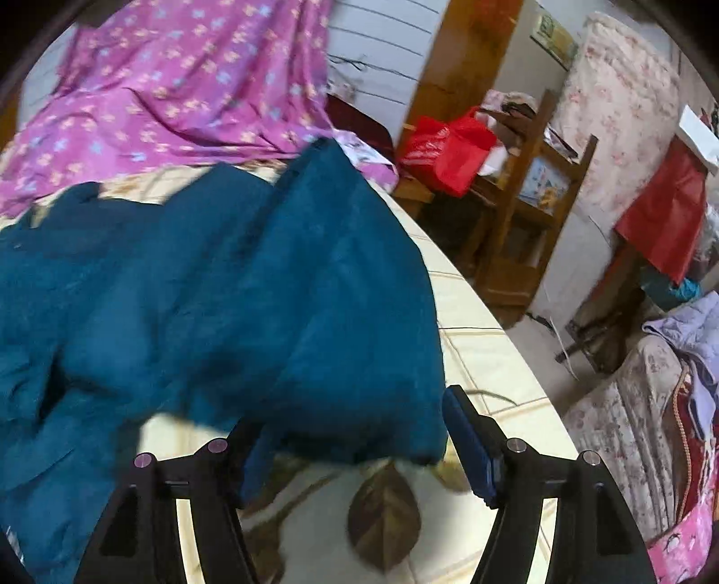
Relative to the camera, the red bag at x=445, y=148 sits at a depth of 29.0 inches.
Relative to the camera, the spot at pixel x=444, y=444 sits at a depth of 6.3 inches.
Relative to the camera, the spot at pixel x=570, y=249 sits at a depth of 37.7 inches.
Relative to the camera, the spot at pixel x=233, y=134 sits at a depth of 23.1 inches.
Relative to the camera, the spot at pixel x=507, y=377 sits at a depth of 9.6 inches.
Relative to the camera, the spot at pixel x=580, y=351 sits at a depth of 44.6 inches.
